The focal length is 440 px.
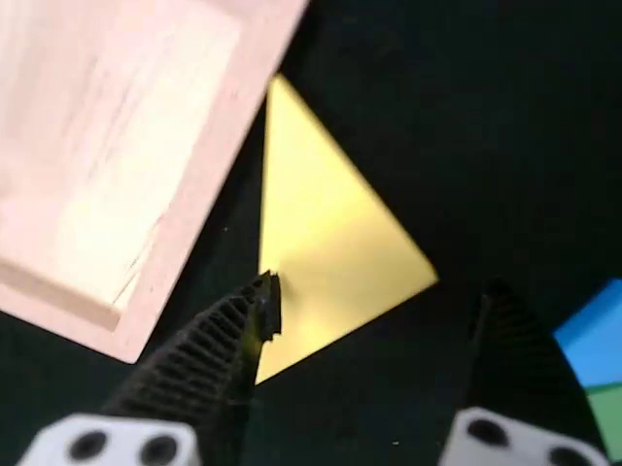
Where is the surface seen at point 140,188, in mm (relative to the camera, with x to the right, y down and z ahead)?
(-46, -11, 125)

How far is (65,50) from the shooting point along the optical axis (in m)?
0.109

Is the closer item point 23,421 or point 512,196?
point 512,196

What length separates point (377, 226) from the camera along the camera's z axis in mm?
126

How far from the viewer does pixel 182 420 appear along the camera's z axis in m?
0.080

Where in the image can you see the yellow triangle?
(320, 224)

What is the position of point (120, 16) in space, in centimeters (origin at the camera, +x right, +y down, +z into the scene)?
(-4.4, -5.0, 10.5)

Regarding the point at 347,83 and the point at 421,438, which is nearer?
the point at 347,83

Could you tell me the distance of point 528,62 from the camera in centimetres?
10.7

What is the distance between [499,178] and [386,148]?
3.2 centimetres

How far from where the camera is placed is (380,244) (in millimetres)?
128

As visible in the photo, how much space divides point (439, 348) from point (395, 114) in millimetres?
79

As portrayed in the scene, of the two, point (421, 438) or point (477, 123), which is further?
point (421, 438)

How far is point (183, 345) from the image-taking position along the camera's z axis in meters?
0.099

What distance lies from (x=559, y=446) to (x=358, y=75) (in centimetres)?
8.7

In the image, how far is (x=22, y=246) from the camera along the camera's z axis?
133 millimetres

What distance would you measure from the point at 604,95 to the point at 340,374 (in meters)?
0.112

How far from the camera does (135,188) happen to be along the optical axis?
0.125m
